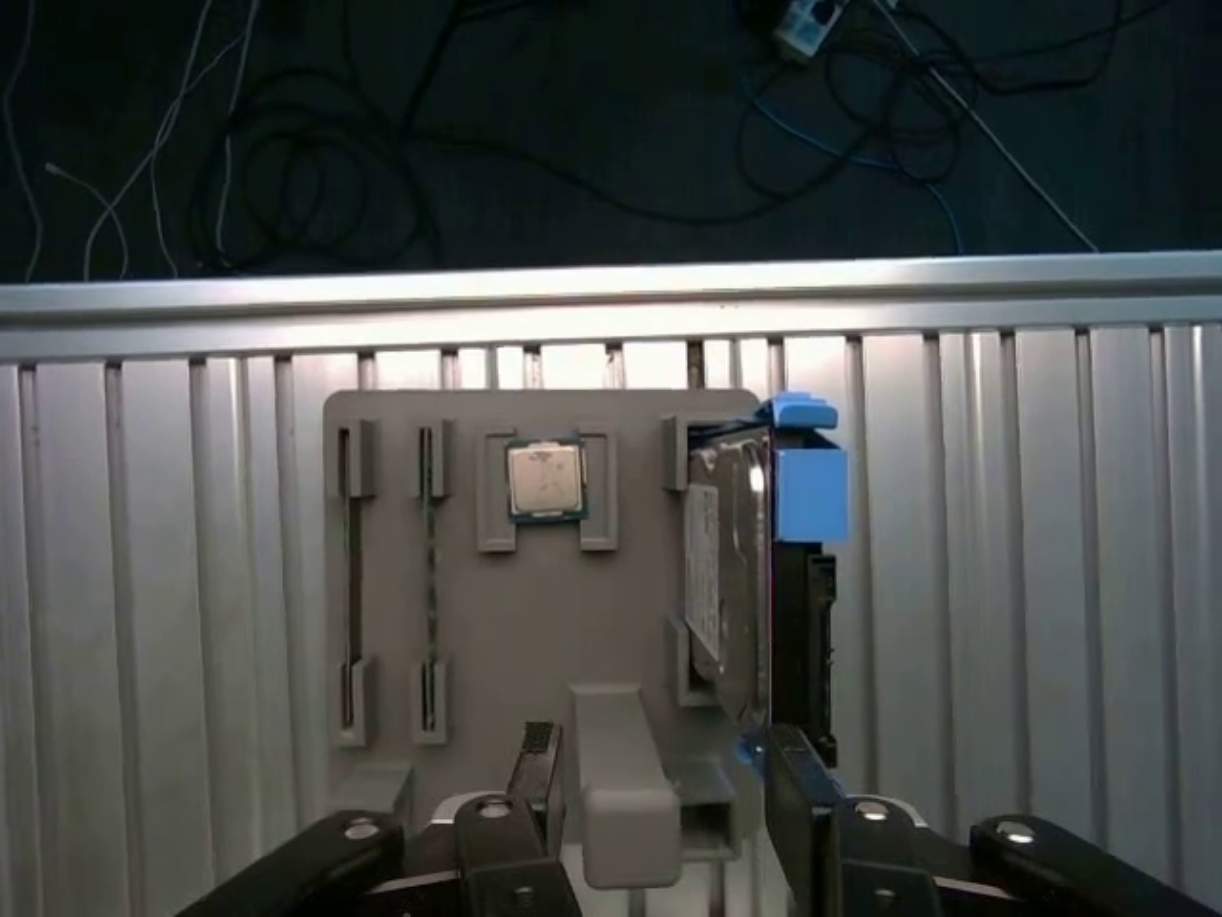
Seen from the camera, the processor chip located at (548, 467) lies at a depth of 35 centimetres.
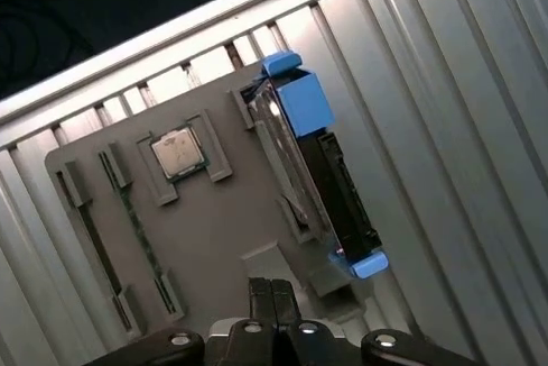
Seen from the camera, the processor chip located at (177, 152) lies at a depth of 35 centimetres.
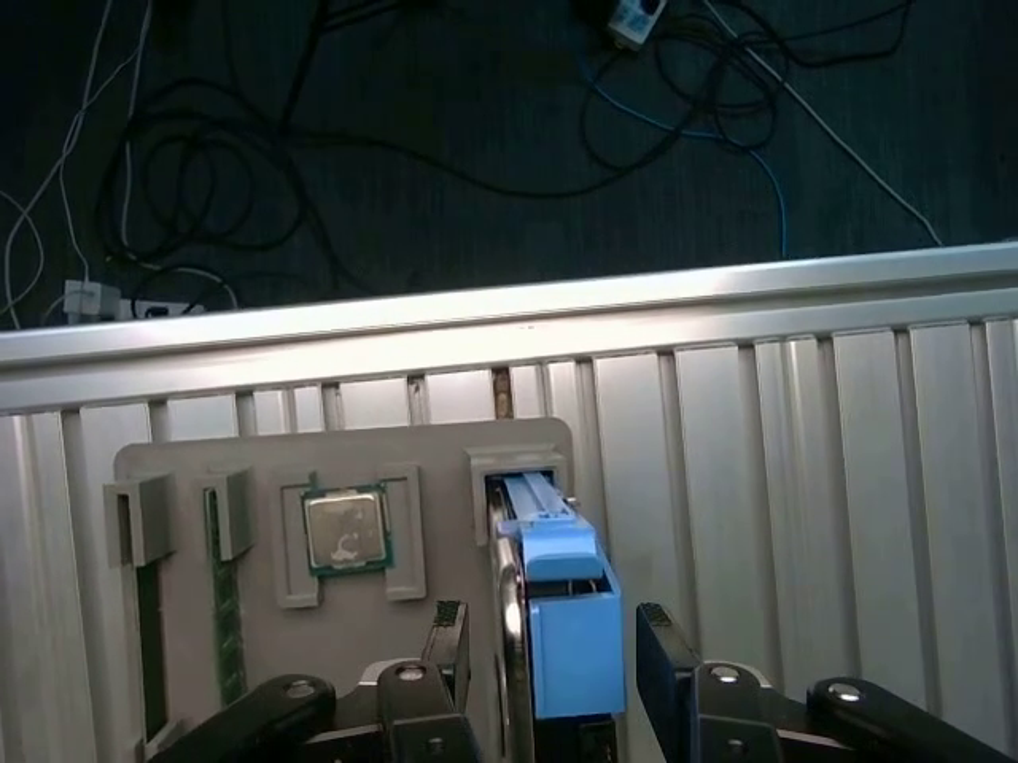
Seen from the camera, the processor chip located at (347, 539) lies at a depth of 28 centimetres.
